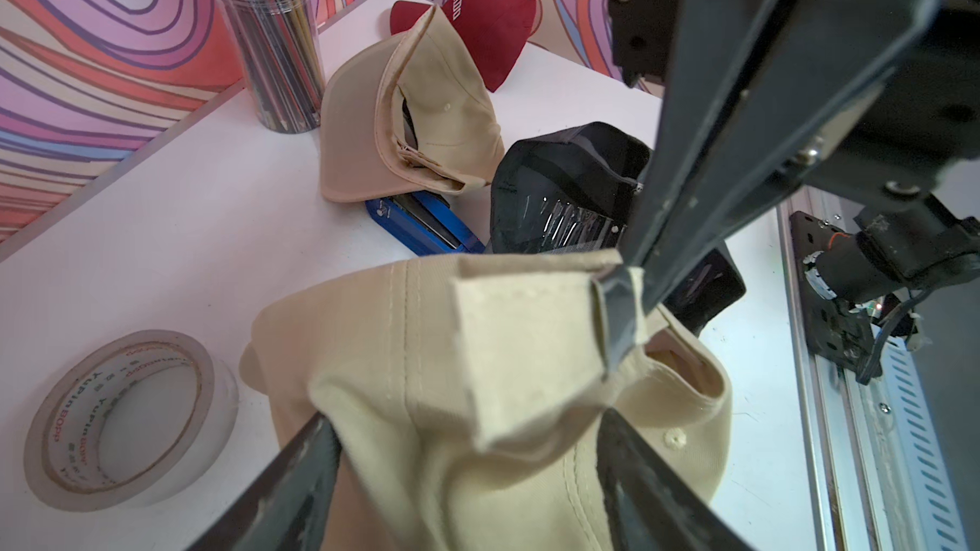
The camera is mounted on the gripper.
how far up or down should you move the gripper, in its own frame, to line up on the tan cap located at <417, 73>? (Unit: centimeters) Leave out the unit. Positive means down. -4.6
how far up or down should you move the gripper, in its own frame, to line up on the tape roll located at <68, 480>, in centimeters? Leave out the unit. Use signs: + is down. 13.4
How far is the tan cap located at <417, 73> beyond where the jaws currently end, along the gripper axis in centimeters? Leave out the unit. 37.0
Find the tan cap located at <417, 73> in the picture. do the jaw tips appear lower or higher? lower
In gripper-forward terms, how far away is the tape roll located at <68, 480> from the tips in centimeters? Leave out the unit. 6.5
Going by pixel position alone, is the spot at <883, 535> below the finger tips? yes
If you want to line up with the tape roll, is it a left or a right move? left
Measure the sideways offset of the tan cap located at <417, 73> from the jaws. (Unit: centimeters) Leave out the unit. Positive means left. 5.2
